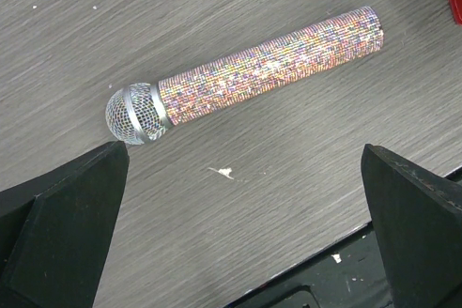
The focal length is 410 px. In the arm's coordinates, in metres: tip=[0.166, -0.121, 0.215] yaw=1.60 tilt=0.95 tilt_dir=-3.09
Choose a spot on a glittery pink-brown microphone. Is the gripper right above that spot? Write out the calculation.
Glittery pink-brown microphone: at (146, 107)
Where the gripper would land: (253, 141)
Gap right in the image ≈ -0.081 m
Gap up in the image ≈ 0.027 m
Image right, in the arm's axes = (cos(yaw), sin(yaw)) = (cos(1.60), sin(1.60)) = (-0.029, 1.000)
Image up, in the arm's axes = (-sin(yaw), cos(yaw)) = (-1.000, -0.029)
Move = gap right × image right + gap up × image up = -0.081 × (-0.029, 1.000) + 0.027 × (-1.000, -0.029) = (-0.025, -0.082) m
Goal = tip + move = (0.166, -0.121) + (-0.025, -0.082) = (0.141, -0.203) m
Distance to move = √((-0.025)² + (-0.082)²) = 0.086 m
Lined up (within 0.02 m)? 0.086 ≥ 0.02, so no
